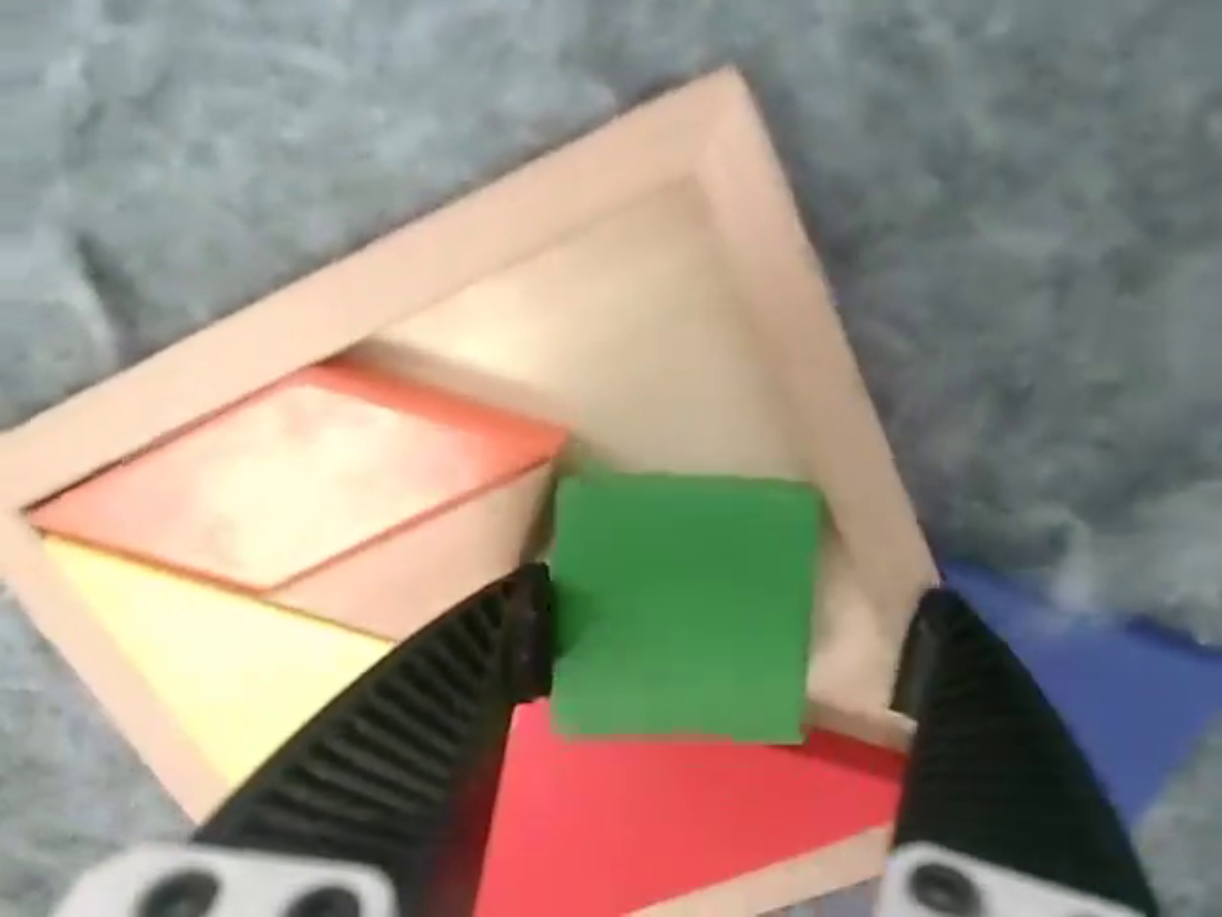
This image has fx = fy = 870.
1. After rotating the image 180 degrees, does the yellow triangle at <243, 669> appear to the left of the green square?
no
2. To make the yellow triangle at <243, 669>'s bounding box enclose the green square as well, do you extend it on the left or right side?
right
